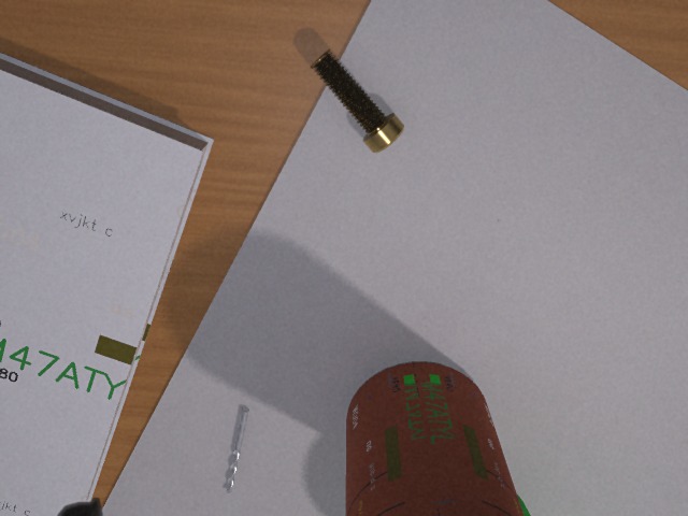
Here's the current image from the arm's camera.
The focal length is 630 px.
distance from camera to point <105, 393>?
Approximately 26.9 centimeters

Find the real distance, not the image one, between the bolt at pixel <359, 104> and point <568, 0>.
Approximately 8.3 centimeters

Need to know the nearer one: point <520, 388> or the bolt at pixel <359, 104>.
The bolt at pixel <359, 104>

